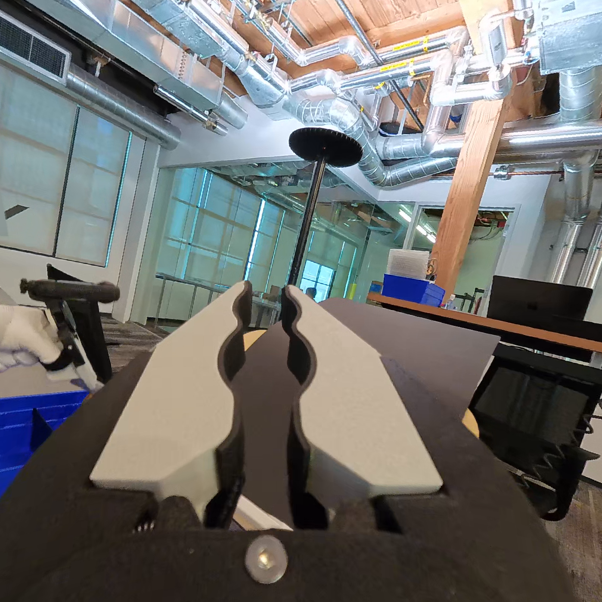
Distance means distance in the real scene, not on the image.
Query: How far apart, point to point, are the spot at <583, 555> and the spot at <375, 32>?
Result: approx 412 cm
Query: At what distance from the camera does the spot at <299, 66> appear?
Result: 345 cm, roughly.
Query: Checking: how far is the spot at <240, 588> from my camera right now?
Result: 4 cm.
Query: Depth to the spot at <310, 418>, please.
Result: 8 cm from the camera.
Query: How far back from the lens is the spot at <583, 555>?
Result: About 218 cm.
Query: How far from the camera would you say the spot at <455, 270> is?
Result: It's roughly 259 cm from the lens.
Query: Is the spot at <565, 113> or the spot at <375, 32> the nearer one?
Result: The spot at <565, 113> sits closer.
